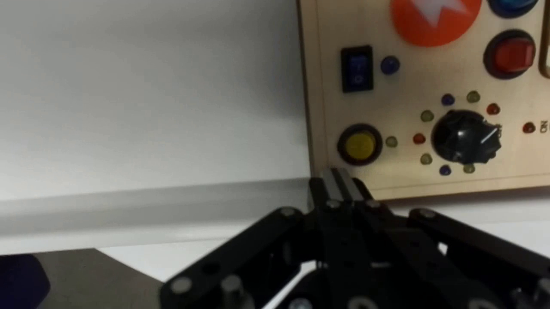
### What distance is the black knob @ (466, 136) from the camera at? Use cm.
~15.1cm

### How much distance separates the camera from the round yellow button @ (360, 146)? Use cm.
~16.3cm

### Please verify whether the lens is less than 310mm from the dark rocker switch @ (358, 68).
yes

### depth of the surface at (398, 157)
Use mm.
~167mm

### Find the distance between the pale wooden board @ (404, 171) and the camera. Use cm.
~16.9cm

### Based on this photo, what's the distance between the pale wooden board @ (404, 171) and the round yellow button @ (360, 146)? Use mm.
~29mm

